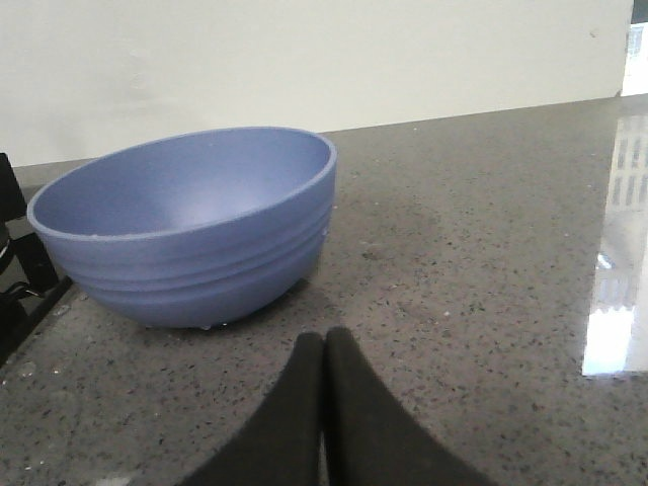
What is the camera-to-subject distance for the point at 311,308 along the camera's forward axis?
0.845 feet

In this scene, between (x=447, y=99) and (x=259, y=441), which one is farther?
(x=447, y=99)

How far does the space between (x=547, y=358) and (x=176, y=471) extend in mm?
151

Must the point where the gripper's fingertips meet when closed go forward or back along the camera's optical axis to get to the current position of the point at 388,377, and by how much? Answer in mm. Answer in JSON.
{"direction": "forward", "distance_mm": 90}

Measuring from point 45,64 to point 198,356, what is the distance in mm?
443

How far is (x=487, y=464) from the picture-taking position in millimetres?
167

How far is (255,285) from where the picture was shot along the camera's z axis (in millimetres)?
219

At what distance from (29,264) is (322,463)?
27.7 centimetres

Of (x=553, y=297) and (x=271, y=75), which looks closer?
(x=553, y=297)

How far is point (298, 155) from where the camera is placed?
0.957 feet

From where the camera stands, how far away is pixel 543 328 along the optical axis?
223mm

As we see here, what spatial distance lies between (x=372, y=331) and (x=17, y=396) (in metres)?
0.162

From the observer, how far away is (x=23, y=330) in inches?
10.55

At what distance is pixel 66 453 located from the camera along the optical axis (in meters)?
0.192

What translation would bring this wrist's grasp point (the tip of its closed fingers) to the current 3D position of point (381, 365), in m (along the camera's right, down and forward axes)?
(0.022, 0.025, 0.097)

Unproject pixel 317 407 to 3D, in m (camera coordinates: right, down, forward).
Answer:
(-0.002, 0.029, 0.081)

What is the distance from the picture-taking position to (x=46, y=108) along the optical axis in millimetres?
546

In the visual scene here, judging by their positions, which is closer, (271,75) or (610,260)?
(610,260)

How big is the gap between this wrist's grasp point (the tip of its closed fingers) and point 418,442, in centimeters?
4.9

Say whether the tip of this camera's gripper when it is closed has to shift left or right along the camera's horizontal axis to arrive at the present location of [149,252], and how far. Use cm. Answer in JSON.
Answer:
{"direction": "left", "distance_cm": 6.8}

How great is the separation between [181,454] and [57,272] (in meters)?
0.191

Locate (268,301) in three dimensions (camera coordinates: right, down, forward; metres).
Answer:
(-0.029, 0.033, 0.239)

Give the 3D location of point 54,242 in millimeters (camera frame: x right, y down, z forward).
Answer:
(-110, 4, 202)

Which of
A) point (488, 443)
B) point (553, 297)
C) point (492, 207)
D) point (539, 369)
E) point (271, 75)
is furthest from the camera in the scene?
point (271, 75)

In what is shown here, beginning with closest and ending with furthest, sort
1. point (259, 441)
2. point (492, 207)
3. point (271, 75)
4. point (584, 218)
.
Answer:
point (259, 441)
point (584, 218)
point (492, 207)
point (271, 75)

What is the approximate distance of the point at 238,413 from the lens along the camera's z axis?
7.85 inches
